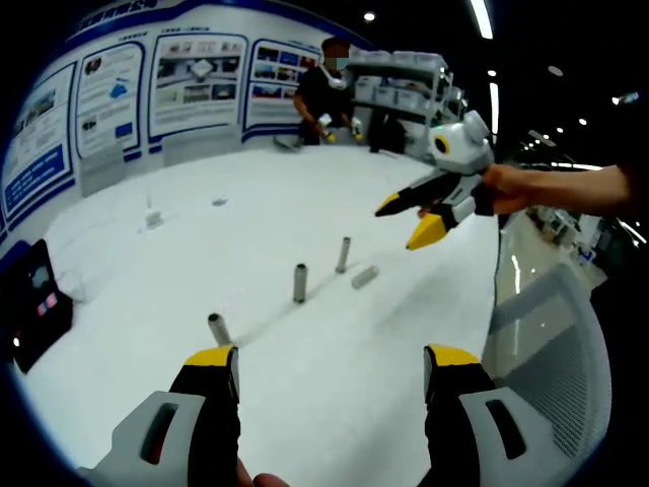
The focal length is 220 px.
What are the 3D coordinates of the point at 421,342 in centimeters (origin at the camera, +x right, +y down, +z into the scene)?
(11.8, 11.8, 23.5)

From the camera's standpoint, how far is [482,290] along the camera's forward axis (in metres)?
0.33

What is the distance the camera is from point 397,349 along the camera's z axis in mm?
225

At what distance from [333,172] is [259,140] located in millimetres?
1794

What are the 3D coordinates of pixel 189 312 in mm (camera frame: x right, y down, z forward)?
(-174, 80, 220)

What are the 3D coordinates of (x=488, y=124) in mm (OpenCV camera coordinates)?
(4597, -3569, 4099)

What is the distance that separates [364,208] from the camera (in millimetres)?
539

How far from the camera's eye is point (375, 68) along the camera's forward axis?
1.93m

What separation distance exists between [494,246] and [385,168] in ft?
2.23

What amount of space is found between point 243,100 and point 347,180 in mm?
1846

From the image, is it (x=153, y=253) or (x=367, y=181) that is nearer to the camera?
(x=153, y=253)

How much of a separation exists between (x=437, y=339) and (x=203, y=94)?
2.30 meters

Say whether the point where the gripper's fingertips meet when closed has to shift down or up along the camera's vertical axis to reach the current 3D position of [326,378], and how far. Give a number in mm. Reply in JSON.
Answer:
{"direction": "down", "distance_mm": 72}

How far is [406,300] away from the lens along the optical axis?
0.962 feet

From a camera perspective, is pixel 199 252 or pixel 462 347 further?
pixel 199 252

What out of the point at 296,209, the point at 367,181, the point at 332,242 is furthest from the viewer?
the point at 367,181

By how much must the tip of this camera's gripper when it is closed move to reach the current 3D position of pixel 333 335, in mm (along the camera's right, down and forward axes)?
(2, 41, 118)

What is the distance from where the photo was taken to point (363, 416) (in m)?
0.16

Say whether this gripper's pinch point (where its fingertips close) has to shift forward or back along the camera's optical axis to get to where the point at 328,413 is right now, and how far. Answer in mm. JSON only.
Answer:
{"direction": "forward", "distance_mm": 42}

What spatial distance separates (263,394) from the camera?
0.16 meters

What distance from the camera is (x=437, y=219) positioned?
0.20 meters

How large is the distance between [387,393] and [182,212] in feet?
1.69

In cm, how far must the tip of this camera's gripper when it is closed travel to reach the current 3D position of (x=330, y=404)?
10.2

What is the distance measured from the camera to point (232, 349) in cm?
9.7

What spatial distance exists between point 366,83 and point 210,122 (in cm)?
194.5

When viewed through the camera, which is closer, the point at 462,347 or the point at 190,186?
the point at 462,347

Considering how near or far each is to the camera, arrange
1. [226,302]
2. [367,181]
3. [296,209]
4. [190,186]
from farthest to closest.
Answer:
[367,181], [190,186], [296,209], [226,302]
